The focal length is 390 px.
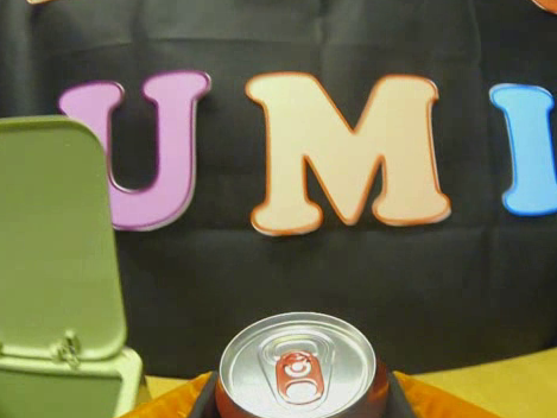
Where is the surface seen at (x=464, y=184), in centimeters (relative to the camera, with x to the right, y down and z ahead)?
(32.6, -4.9, 60.7)

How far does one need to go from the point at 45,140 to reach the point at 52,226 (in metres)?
0.066

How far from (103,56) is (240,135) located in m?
0.327

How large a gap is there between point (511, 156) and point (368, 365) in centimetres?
64.9

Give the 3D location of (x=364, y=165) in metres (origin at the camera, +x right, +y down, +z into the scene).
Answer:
(0.141, -0.082, 0.611)

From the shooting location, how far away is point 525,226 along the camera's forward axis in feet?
1.958

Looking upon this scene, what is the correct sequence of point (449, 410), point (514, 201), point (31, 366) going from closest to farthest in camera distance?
1. point (449, 410)
2. point (31, 366)
3. point (514, 201)

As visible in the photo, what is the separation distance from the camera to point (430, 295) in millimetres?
621

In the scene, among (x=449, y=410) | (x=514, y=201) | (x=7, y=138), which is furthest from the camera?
(x=514, y=201)

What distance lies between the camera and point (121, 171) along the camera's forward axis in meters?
0.628

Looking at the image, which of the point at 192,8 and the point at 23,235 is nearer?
the point at 23,235

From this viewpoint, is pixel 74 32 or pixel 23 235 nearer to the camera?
pixel 23 235

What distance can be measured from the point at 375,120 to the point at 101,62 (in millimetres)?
517

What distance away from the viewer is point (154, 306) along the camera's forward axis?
2.130ft

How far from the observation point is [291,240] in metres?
0.626

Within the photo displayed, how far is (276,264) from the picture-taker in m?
0.631

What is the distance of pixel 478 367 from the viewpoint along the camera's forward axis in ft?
1.984

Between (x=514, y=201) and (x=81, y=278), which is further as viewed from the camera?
(x=514, y=201)

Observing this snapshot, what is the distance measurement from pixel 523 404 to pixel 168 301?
65.0 centimetres

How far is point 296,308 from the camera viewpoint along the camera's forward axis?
2.092 ft

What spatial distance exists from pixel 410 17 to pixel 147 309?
0.796 metres

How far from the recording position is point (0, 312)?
0.235 metres

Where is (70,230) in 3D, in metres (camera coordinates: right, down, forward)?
(-0.145, 0.017, 0.235)
